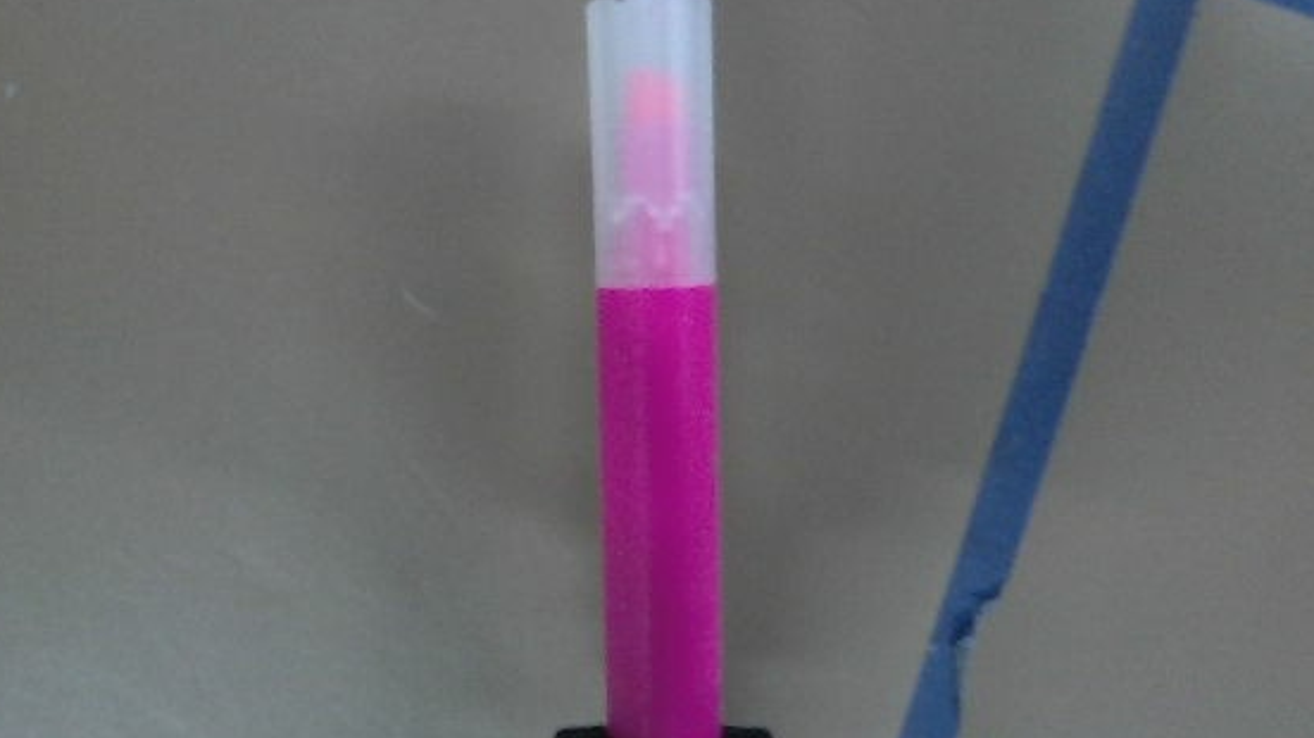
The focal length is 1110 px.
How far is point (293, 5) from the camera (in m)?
0.16
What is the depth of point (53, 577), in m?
0.17
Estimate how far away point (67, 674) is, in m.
0.17
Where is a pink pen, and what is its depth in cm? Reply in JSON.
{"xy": [648, 32], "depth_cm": 14.0}
